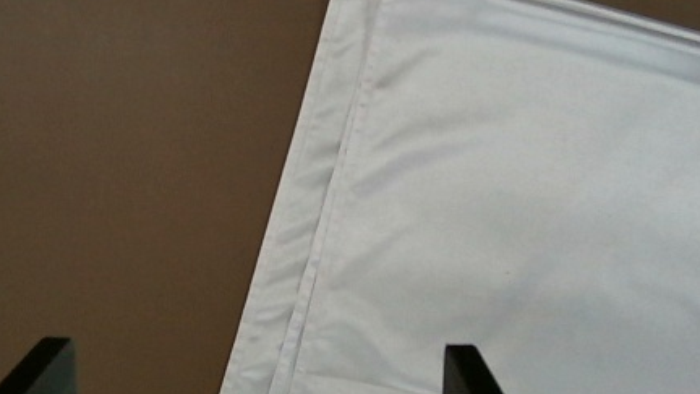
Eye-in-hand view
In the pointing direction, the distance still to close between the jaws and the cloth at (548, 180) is 382mm.
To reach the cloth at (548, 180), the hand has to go right.
